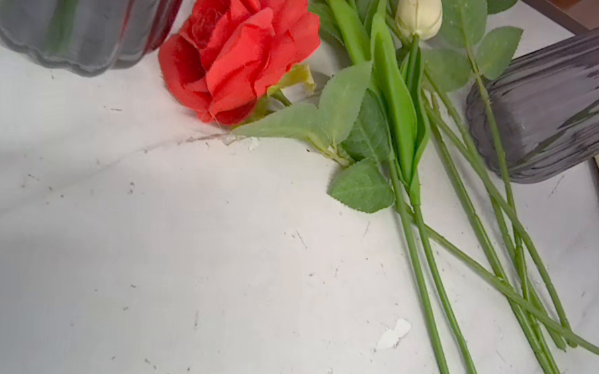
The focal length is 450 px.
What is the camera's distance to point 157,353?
204mm

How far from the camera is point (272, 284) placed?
25.2cm

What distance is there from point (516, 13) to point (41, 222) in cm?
55.3

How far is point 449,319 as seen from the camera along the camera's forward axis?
12.91 inches

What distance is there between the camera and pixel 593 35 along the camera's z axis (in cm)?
36.0

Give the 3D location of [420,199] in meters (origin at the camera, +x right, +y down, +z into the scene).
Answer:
(0.082, 0.008, 0.330)

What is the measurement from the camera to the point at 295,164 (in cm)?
28.8

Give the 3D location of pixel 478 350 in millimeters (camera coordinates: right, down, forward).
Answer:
(125, 109, 342)

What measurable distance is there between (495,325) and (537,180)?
0.132m

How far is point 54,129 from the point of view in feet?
0.665

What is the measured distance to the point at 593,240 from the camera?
501 millimetres

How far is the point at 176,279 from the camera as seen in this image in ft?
0.718

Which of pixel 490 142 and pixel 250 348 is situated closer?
pixel 250 348

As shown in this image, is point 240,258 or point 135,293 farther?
point 240,258

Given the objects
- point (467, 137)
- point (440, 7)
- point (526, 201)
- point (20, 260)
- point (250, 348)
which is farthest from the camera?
point (526, 201)

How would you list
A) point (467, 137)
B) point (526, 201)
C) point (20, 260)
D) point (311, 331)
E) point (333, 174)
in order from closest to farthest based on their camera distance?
point (20, 260) → point (311, 331) → point (333, 174) → point (467, 137) → point (526, 201)

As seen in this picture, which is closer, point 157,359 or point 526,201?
point 157,359

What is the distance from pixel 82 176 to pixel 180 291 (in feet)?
0.231

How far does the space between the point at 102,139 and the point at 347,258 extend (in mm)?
162

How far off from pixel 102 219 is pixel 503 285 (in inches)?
12.01

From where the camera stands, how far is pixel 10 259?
0.177m

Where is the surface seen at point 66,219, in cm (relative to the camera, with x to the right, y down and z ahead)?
(-10.7, 1.4, 19.6)

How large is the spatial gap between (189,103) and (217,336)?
11.5 cm
